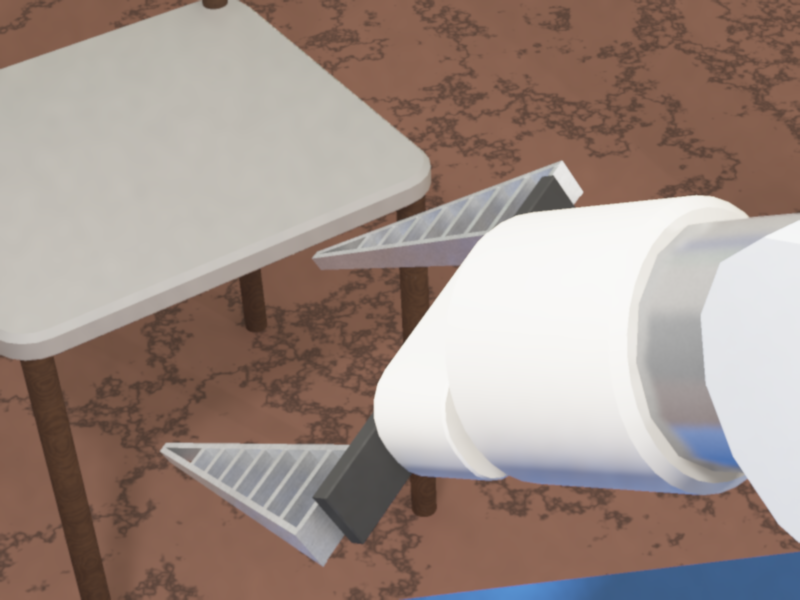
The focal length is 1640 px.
the surface at x=306, y=510 range from camera (mm): 451
spatial distance the surface at x=325, y=424 to the surface at x=664, y=345 (mm): 1554
proximity winner the surface at x=664, y=345 vs the surface at x=96, y=91: surface at x=664, y=345
the surface at x=351, y=514 distance from viewpoint (mm): 440
less depth (the surface at x=469, y=425 vs the surface at x=470, y=530): surface at x=469, y=425
depth of the surface at x=325, y=424 (mm): 1917
point-to-point distance the surface at x=469, y=425–the surface at x=96, y=91 (mm): 1278
